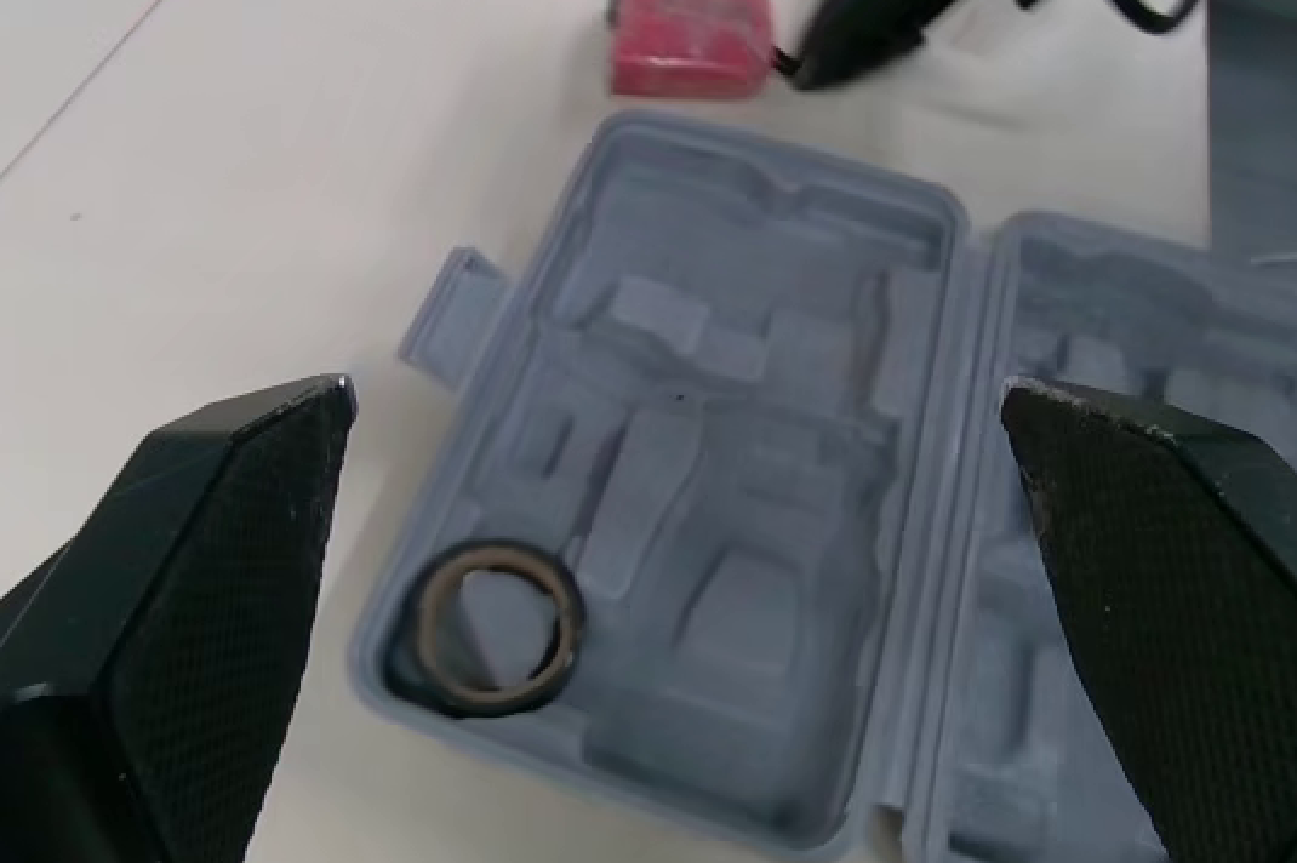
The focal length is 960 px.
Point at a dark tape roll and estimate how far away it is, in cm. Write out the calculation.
Position in the image: (415, 670)
Endpoints: (467, 715), (516, 543)
Size in pixels = √((516 − 467)² + (715 − 543)²) = 179 px
Physical size ≈ 4.2 cm
Depth = focal length × physical size / size in pixels = 960 × 4.2 / 179 = 22.5 cm
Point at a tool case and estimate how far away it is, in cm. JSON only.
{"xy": [745, 362], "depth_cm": 26.8}
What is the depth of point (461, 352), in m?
0.256
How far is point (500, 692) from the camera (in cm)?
21.9
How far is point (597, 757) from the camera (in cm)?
21.4
